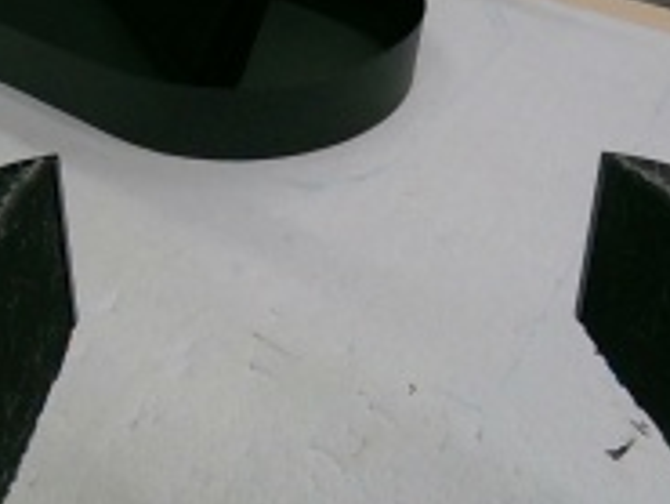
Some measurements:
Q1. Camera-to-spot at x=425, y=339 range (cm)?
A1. 22.6 cm

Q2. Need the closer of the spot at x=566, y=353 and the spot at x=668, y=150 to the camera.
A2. The spot at x=566, y=353

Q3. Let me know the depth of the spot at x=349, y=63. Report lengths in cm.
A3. 34.1 cm

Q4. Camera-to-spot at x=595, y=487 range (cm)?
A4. 19.5 cm

